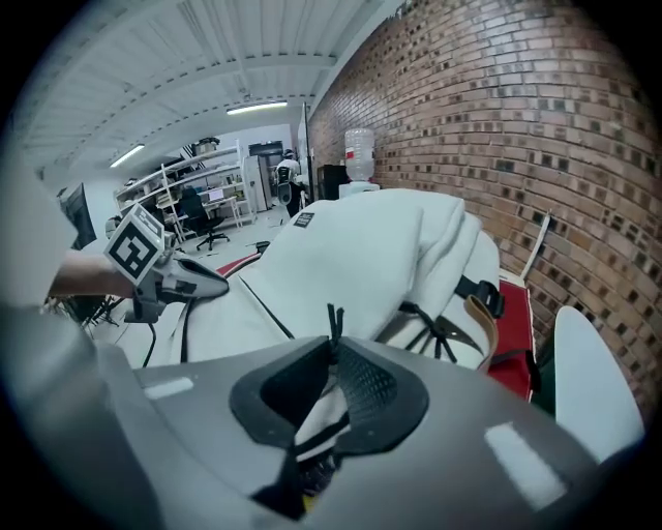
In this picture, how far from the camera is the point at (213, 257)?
216.4 centimeters
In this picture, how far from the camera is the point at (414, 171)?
96.2 centimeters
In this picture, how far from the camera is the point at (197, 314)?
18.1 centimeters
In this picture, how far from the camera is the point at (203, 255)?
224.7 centimeters
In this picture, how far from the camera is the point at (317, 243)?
20.0 centimeters
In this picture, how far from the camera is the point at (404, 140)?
93.3 centimeters
